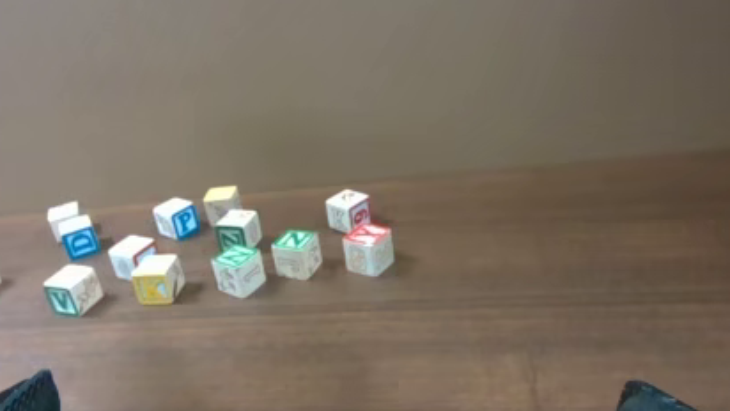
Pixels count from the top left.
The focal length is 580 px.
(1) Where should a text box go to avoid covering the white cube at (135, 248), left or right?
Solution: Right.
(2) With 12 o'clock as straight ahead, which is closer to the direction of the white cube at (135, 248) for a viewer in front of the camera looking back at it: 9 o'clock or 3 o'clock?
Solution: 3 o'clock.
